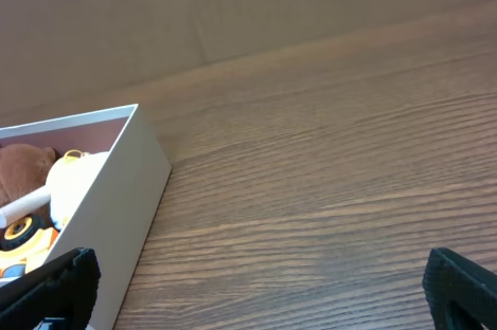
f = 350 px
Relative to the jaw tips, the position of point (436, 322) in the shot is lower.
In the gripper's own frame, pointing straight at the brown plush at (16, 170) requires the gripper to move down.
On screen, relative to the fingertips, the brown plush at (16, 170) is higher.
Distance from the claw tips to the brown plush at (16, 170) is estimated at 32.4cm.
